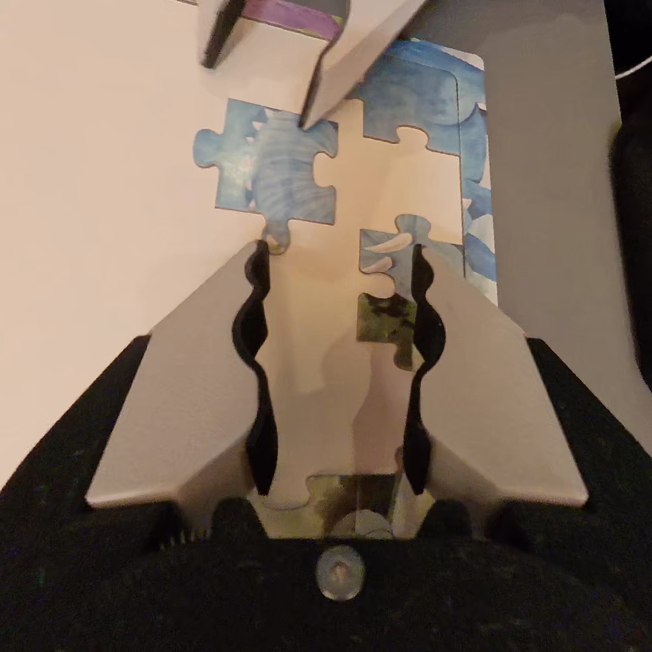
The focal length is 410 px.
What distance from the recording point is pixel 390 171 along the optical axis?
17.2 cm

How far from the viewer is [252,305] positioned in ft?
0.34

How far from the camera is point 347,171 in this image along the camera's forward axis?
167 millimetres

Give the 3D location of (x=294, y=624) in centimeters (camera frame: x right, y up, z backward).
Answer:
(-0.3, -3.3, -4.9)

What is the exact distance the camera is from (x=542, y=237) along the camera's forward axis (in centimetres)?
18.6

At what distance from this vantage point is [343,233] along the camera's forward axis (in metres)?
0.16

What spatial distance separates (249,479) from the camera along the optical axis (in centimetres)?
7.5

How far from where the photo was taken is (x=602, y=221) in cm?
19.6

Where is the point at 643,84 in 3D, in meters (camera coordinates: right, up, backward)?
(0.193, 0.148, -0.226)

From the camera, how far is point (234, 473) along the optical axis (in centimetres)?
7.1

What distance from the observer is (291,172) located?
0.529 feet

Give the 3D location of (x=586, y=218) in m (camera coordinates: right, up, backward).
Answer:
(0.131, 0.055, -0.194)
